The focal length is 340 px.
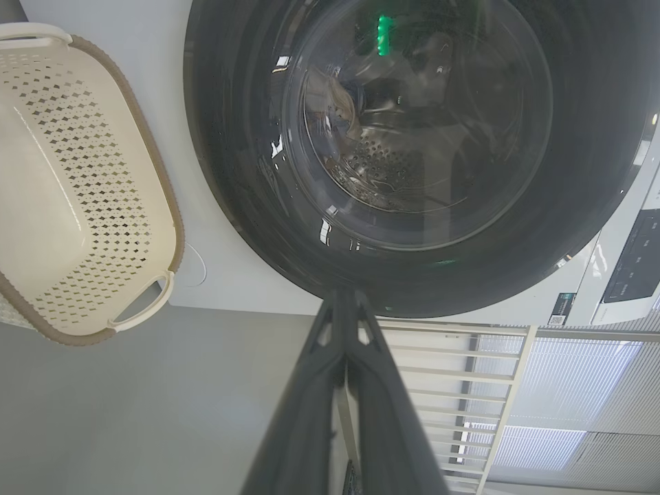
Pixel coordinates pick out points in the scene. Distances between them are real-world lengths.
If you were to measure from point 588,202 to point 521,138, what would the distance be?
0.099 metres

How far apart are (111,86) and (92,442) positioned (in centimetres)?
49.1

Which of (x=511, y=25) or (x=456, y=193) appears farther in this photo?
(x=456, y=193)

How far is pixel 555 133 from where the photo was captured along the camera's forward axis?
33.5cm

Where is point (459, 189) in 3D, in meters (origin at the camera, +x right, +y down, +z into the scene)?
(0.163, -0.073, 0.408)

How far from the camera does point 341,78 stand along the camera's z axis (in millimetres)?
387

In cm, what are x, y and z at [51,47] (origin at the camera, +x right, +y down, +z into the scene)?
(-25.9, -18.6, 30.8)

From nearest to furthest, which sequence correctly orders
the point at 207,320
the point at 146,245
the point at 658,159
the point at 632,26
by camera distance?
the point at 632,26 < the point at 658,159 < the point at 146,245 < the point at 207,320

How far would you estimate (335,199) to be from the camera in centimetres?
46.0

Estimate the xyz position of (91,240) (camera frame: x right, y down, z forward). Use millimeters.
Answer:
(-339, -9, 491)

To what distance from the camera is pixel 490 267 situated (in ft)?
1.325

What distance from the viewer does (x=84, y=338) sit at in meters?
0.349

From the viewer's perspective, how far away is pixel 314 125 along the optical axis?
0.417 metres

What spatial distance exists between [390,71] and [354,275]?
25.4 centimetres

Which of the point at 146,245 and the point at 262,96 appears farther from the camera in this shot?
the point at 146,245

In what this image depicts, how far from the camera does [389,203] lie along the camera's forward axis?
452mm

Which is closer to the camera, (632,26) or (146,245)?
(632,26)

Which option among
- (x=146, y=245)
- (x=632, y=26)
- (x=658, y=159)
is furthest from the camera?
(x=146, y=245)

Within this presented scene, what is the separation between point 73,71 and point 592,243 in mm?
635

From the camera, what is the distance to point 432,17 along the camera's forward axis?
328 mm

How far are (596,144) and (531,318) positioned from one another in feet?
0.888

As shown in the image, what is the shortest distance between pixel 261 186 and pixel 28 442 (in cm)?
41.8

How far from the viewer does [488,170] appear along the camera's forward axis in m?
0.383
